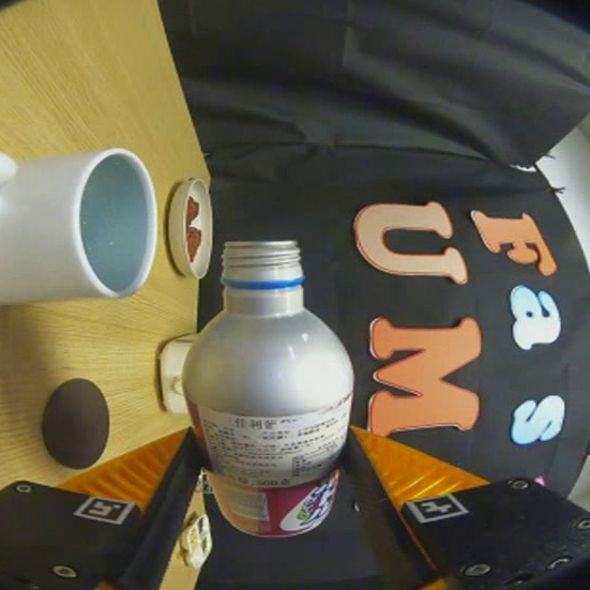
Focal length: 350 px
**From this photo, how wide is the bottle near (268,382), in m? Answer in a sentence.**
To fit around the bottle near (268,382), the fingers should spread 0.06 metres.

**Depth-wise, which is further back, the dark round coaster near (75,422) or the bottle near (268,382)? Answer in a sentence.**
Looking at the dark round coaster near (75,422) and the bottle near (268,382), the one further back is the dark round coaster.

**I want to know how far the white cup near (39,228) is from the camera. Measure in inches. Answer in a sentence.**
In camera coordinates, the white cup near (39,228) has a depth of 4 inches.

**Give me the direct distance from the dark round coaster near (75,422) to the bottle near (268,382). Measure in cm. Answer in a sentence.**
The 3D distance between the dark round coaster near (75,422) and the bottle near (268,382) comes to 24 centimetres.

